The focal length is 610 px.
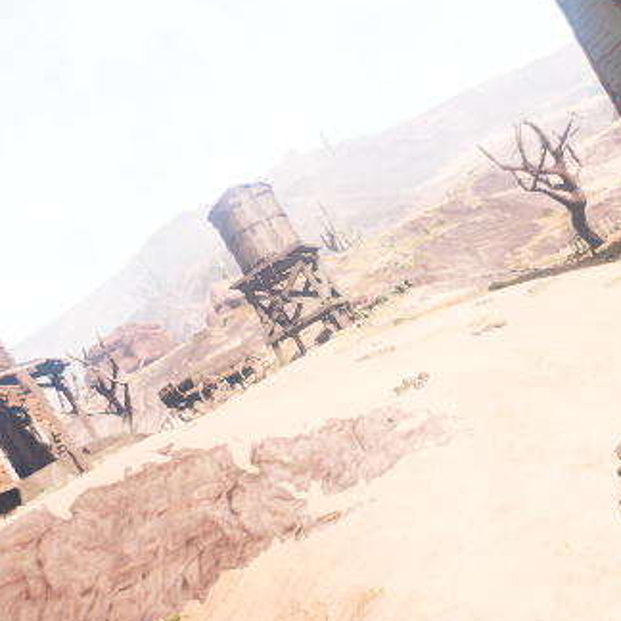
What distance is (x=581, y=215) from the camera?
23.7 meters

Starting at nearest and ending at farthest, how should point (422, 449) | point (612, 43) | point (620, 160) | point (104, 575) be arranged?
point (422, 449) → point (104, 575) → point (612, 43) → point (620, 160)

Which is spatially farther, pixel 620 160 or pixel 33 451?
pixel 620 160

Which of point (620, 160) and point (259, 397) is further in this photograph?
point (620, 160)

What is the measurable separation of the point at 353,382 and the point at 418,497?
5.00 metres

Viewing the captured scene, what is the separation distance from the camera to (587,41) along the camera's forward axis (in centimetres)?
1574

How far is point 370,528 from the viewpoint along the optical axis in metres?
7.26

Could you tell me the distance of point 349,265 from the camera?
3996cm

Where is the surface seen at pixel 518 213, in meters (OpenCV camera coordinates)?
(14.32, -6.59, 40.06)

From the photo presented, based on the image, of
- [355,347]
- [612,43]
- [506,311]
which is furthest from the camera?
[355,347]

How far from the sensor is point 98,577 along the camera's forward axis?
9268 millimetres

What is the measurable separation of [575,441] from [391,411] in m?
3.65

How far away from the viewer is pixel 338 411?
9997 millimetres

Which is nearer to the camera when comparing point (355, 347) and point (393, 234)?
point (355, 347)

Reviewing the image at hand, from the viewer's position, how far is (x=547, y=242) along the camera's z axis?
108 ft

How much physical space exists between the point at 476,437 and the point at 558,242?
28.2 metres

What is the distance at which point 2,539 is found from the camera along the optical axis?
34.9 ft

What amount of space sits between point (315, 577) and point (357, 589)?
3.66 ft

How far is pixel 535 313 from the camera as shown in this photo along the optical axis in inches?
460

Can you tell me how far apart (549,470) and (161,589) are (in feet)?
18.6

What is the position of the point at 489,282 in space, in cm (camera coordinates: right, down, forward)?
(685, -104, 2231)

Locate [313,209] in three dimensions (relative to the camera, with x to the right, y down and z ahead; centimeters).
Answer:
(103, -1221, 7662)

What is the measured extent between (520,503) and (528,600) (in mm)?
1580
